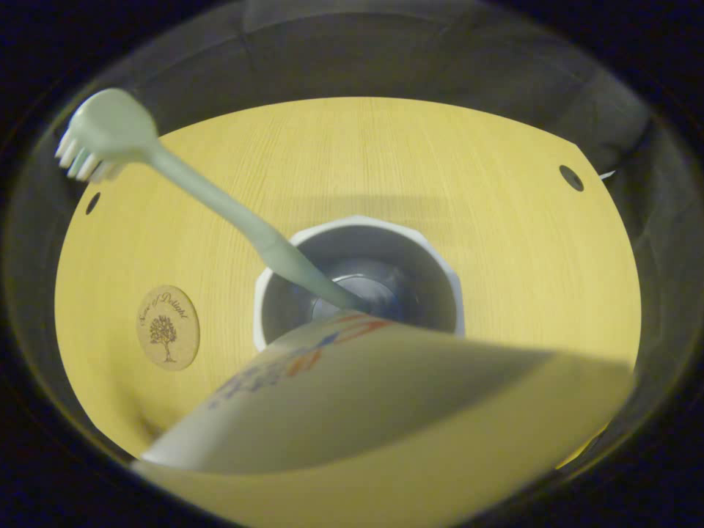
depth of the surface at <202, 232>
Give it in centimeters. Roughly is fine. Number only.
19

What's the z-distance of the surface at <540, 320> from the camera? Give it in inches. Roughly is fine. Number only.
6

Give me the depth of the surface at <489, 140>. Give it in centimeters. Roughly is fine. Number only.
23

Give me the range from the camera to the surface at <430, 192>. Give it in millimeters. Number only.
198

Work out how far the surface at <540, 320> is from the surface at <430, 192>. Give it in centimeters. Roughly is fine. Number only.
17

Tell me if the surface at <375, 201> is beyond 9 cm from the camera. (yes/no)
yes

